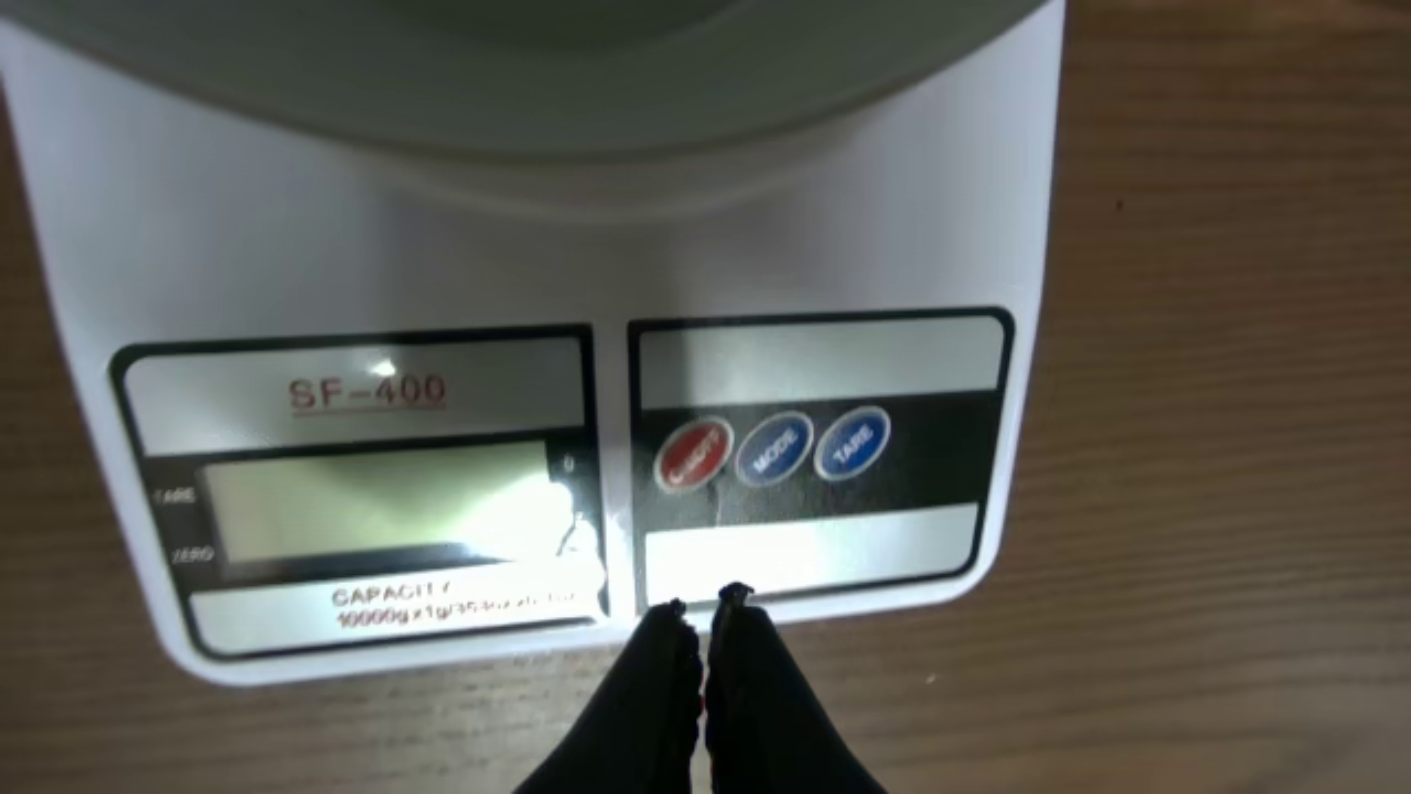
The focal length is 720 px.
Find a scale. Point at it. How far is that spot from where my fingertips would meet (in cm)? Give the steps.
Where the fingertips would meet: pixel (704, 652), depth: about 9.5 cm
Scale: pixel (545, 305), depth: about 11.0 cm
Ahead = object depth - fingertip depth = 11.0 - 9.5 = 1.5 cm
Right of the fingertips: about -2.4 cm
Down from the fingertips: about -4.8 cm
Distance = sqrt(ahead^2 + right^2 + down^2) = sqrt(1.5^2 + (-2.4)^2 + (-4.8)^2) = 5.6 cm
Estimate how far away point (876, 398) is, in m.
0.13
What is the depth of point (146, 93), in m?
0.09
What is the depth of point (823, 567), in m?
0.14
